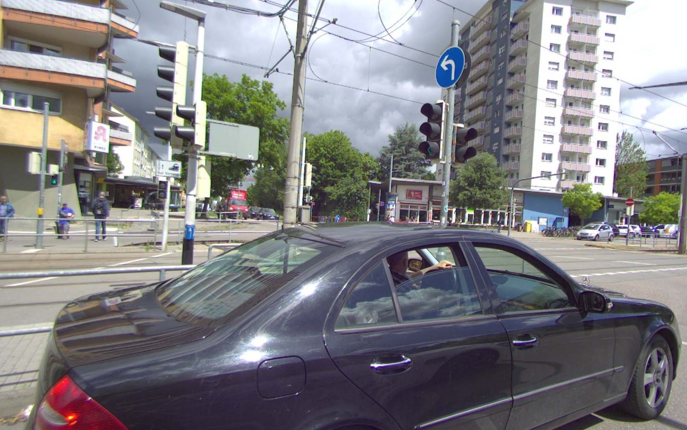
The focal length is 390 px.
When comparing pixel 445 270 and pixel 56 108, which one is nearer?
pixel 445 270

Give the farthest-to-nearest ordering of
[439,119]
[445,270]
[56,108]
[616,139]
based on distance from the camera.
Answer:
[616,139]
[56,108]
[439,119]
[445,270]

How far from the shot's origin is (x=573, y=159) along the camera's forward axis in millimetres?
61395

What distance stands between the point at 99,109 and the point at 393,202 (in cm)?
3298

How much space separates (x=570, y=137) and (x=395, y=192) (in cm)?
3060

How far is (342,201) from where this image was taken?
57.6m

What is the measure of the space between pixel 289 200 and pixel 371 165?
6896cm

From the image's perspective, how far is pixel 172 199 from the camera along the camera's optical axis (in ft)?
138

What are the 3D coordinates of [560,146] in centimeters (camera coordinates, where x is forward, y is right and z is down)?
(6111, 3419, -1027)

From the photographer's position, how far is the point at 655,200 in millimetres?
55646

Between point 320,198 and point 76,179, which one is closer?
point 76,179

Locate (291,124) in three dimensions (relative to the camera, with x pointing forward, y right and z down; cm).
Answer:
(1014, -135, -225)

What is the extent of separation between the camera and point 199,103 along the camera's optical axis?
5.32m

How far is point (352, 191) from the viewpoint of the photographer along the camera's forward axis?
2235 inches

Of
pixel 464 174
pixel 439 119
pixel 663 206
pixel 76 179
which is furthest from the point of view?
pixel 663 206

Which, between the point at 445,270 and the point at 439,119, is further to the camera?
the point at 439,119

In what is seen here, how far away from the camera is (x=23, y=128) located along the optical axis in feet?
66.9

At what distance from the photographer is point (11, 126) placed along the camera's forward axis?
20.2 meters

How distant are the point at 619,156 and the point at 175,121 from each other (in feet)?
303

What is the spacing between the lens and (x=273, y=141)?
28.9 meters

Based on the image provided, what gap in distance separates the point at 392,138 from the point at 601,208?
3827 cm

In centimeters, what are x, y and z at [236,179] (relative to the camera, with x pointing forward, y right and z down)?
(2720, -738, -236)

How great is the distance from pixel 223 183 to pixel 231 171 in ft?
14.6
